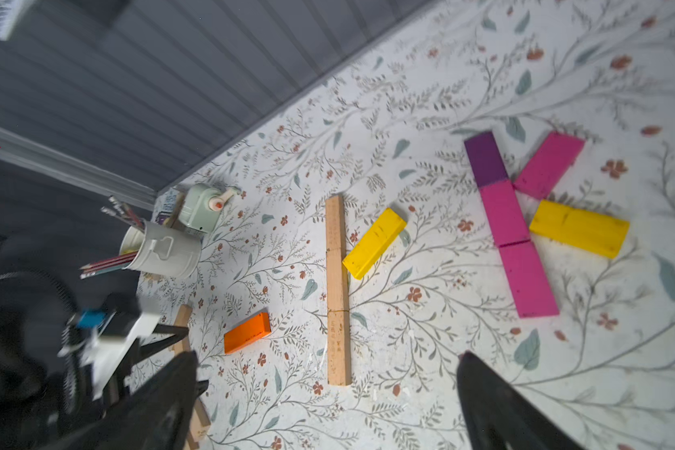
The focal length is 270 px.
### Going 300 mm along the direction the fingers point: short of the slanted pink block at [498, 195] still?
No

### so is the yellow block at [595, 232] left of the tool tip or what
No

### Along the gripper's forward direction, how far do the fingertips have left to the yellow block at [595, 232]?
In the pointing direction, the distance still to close between the jaws and the yellow block at [595, 232] is 136 mm.

### Euclidean distance, fingertips → the orange block at [256, 327]?
The straight-line distance between the gripper tips and the orange block at [256, 327] is 351 mm.

### lateral offset of the slanted pink block at [498, 195] from the gripper fingers?
To be in line with the slanted pink block at [498, 195], the fingertips should slide 172 mm right.

